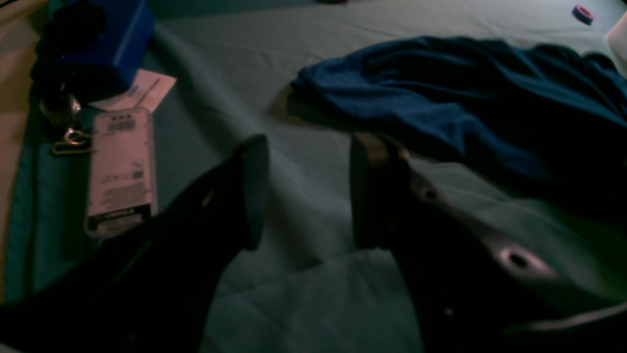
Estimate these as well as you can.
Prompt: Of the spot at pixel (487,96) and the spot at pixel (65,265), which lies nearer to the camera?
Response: the spot at pixel (65,265)

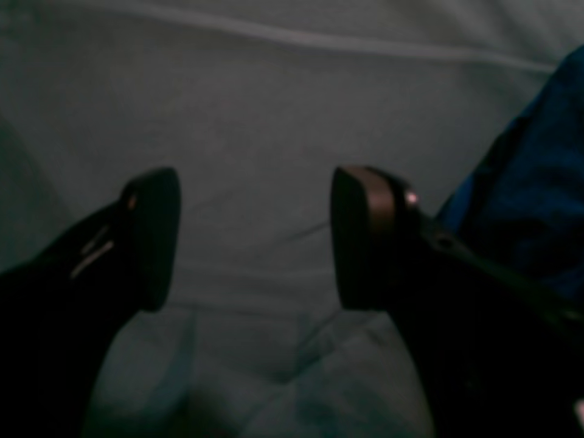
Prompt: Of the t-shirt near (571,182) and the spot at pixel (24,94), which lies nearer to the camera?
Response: the spot at pixel (24,94)

